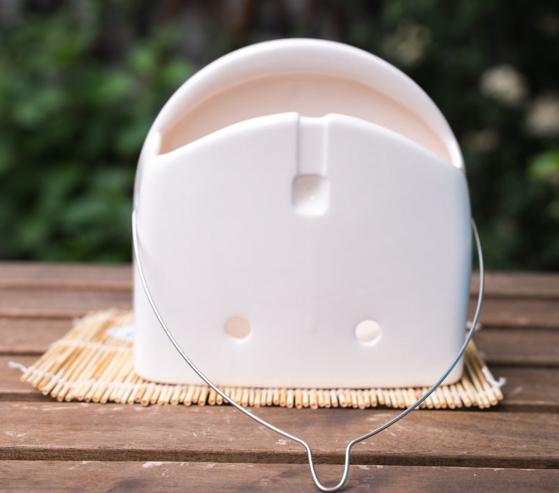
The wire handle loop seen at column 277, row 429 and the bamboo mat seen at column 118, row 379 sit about 9.6 cm from each other.
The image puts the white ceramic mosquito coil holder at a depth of 39.4 cm.
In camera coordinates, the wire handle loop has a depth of 37.5 cm.
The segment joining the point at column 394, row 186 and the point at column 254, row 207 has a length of 6.6 cm.
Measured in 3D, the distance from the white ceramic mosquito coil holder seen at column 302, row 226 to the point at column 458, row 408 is 11.9 cm.
